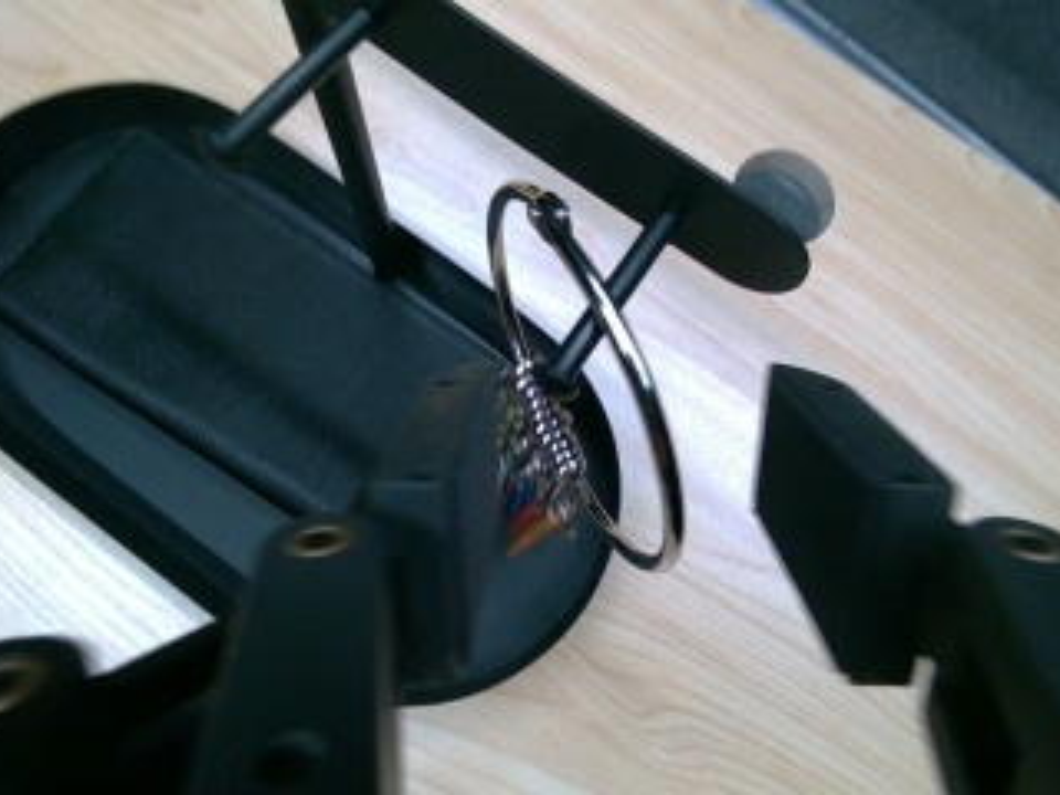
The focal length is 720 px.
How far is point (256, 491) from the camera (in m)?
0.285
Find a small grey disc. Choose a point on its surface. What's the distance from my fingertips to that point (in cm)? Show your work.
Where the fingertips would meet: pixel (628, 452), depth ~ 11.2 cm
Small grey disc: pixel (786, 190), depth ~ 33.8 cm
Forward = object depth - fingertip depth = 33.8 - 11.2 = 22.6 cm
Right of the fingertips ~ 9.3 cm
Down from the fingertips ~ -10.7 cm
Total distance = sqrt(forward**2 + right**2 + down**2) = sqrt(22.6**2 + 9.3**2 + (-10.7)**2) = 26.7 cm
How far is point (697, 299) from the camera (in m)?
0.324
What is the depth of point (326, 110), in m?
0.198
